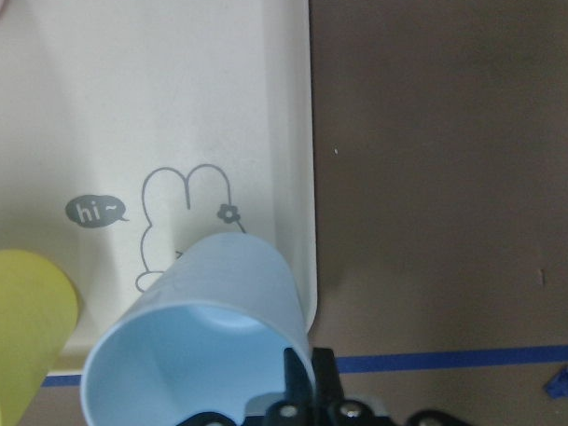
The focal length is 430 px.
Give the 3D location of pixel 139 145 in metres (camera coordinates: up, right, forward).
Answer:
(0.031, -0.066, 0.198)

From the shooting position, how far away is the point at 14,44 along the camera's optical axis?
0.186 metres

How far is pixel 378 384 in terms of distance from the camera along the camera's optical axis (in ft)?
0.764

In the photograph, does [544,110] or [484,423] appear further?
[484,423]

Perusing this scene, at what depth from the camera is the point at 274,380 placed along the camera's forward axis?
0.182 metres

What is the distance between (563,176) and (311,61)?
0.438ft

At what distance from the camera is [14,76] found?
0.189 meters

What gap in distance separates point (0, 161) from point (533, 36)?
9.77 inches

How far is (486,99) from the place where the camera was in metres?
0.198

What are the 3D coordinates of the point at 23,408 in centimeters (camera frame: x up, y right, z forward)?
(-7.6, -10.1, 16.6)

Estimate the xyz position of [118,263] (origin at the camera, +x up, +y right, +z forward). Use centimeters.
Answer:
(-2.5, -8.1, 21.2)

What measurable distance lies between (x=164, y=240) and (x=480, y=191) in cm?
15.5

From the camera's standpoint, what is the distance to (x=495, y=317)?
22.5 cm

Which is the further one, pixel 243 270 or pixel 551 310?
pixel 551 310

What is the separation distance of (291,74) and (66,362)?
0.186 meters

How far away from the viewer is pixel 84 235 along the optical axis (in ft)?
0.683

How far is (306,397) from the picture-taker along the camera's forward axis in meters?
0.124

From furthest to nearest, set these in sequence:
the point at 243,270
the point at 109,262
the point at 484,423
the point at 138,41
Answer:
the point at 484,423
the point at 109,262
the point at 138,41
the point at 243,270

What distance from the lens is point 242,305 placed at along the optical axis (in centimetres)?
14.1

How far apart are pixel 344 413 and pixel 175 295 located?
0.064 m

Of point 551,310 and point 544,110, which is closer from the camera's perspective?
point 544,110

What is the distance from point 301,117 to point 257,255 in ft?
0.214

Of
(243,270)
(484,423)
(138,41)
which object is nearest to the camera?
(243,270)
